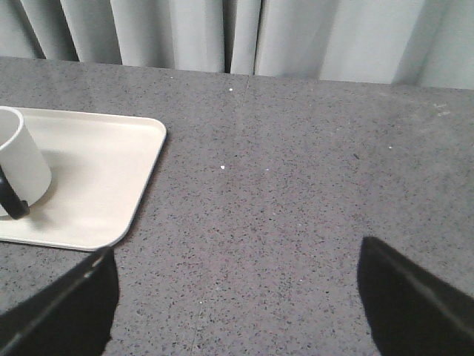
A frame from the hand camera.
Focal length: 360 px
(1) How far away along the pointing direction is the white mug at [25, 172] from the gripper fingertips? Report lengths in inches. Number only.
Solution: 10.1
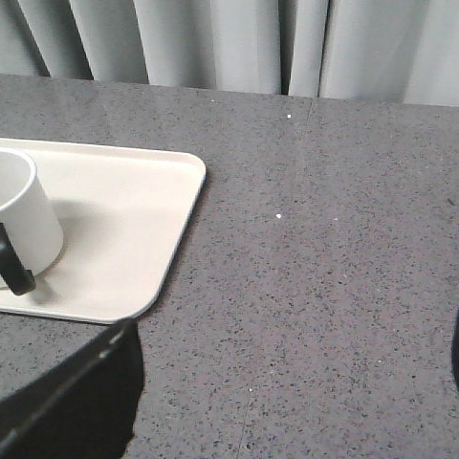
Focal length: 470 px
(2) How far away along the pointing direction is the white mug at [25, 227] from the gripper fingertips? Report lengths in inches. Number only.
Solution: 10.2
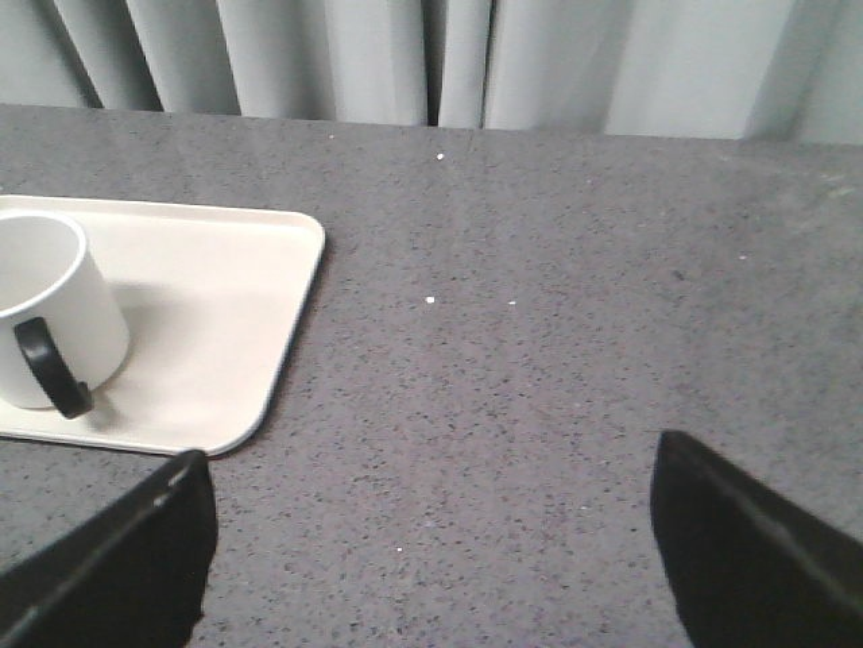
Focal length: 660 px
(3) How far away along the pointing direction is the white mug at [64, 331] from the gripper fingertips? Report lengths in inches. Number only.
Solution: 10.0
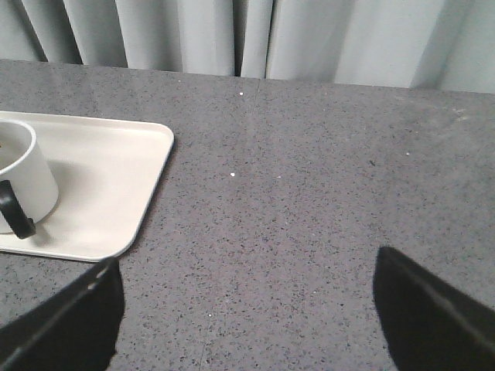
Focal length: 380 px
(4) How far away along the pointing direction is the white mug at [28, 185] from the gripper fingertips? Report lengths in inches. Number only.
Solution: 10.2
